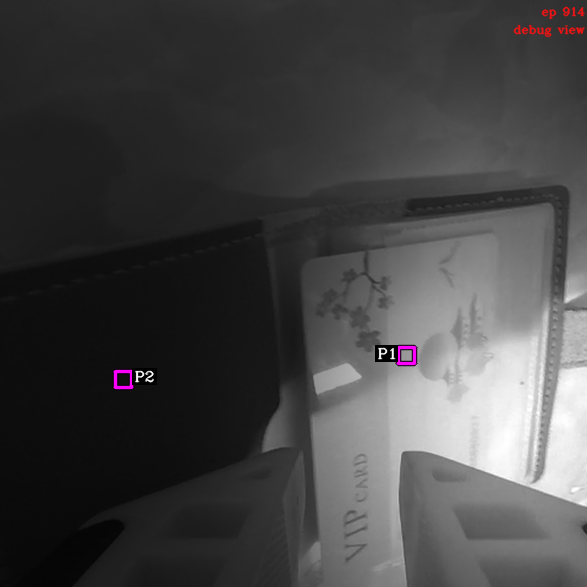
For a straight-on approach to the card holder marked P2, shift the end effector 4 cm to the left and 3 cm up.
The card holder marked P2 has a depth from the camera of 8 cm.
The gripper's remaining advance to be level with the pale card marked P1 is 3 cm.
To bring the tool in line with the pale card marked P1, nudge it right.
